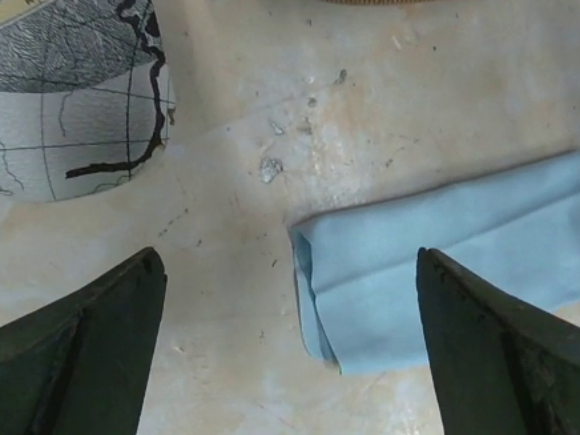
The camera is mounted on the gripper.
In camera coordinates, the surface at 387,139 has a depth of 19.9 centimetres.
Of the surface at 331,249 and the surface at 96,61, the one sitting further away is the surface at 331,249.
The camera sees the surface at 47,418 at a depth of 8.0 centimetres.
